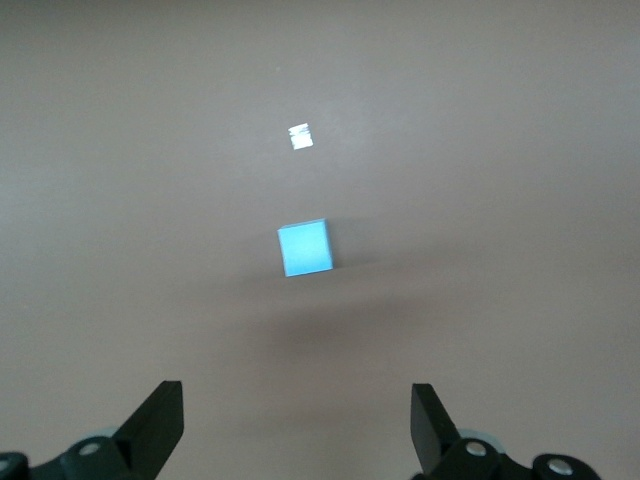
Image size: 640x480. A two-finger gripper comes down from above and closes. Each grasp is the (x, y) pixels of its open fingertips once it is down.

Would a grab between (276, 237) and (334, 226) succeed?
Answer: Yes

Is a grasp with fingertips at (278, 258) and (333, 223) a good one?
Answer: Yes

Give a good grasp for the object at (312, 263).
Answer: [[278, 250], [337, 240]]

